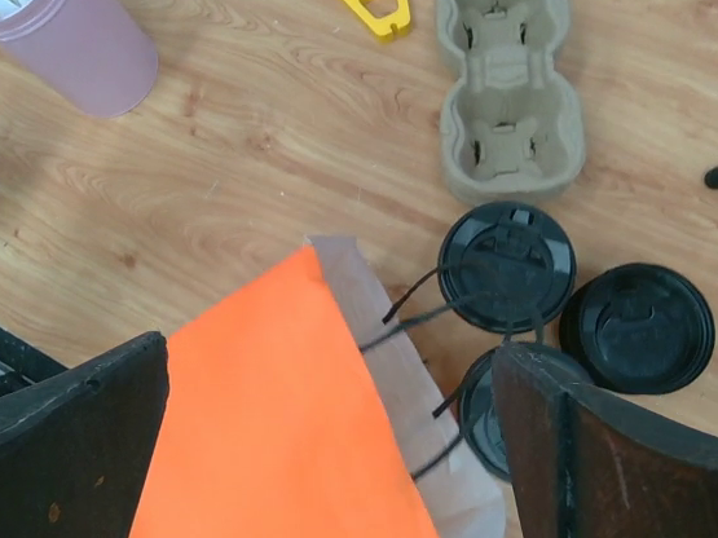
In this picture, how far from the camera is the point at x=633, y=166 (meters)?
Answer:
Depth: 0.482 m.
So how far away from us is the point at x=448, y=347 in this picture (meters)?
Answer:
0.472 m from the camera.
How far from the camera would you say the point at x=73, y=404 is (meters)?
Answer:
0.097 m or so.
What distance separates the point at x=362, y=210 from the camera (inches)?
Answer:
Depth: 20.0 in.
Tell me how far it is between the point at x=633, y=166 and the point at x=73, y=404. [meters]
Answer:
Straight line: 0.494 m.
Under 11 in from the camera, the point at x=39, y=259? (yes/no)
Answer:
no
